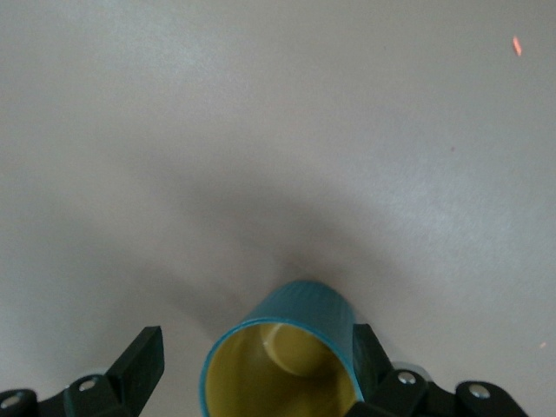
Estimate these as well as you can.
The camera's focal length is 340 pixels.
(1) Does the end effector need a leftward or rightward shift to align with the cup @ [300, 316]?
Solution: Right.
